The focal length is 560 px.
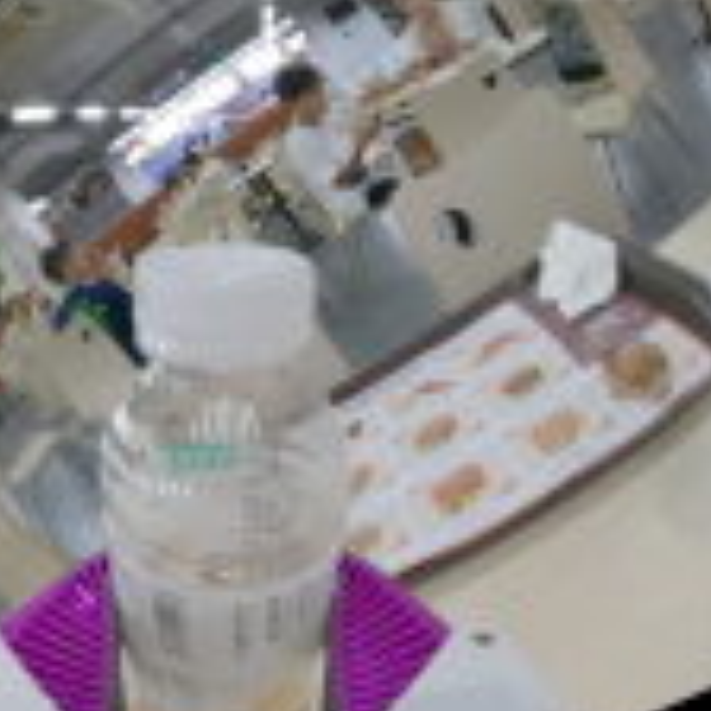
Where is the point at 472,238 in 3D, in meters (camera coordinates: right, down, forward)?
(0.166, -0.157, 0.741)

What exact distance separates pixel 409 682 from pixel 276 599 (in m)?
0.032

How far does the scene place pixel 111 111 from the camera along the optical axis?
22.779 feet

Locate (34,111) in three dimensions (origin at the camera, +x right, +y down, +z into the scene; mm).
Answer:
(-3591, -2898, 5215)

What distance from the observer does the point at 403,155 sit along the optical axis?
232.8cm

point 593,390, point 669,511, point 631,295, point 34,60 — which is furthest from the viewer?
point 34,60

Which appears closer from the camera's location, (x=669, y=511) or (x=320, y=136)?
(x=669, y=511)

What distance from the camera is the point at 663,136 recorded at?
2585mm

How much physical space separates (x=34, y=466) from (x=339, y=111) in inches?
89.62

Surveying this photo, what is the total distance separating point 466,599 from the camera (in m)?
0.331

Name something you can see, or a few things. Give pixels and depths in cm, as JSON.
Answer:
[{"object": "bottle", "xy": [219, 523], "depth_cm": 9.4}, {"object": "table", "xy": [663, 555], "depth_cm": 27.1}]

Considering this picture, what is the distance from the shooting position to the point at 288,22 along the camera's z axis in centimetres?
712.1

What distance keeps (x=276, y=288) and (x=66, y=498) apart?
3824 mm

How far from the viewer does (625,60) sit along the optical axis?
1.586 meters

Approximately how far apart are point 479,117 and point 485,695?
176.2cm

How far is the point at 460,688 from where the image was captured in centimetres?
8.6

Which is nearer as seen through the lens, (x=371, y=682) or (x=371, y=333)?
(x=371, y=682)

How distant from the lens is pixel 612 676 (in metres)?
0.230
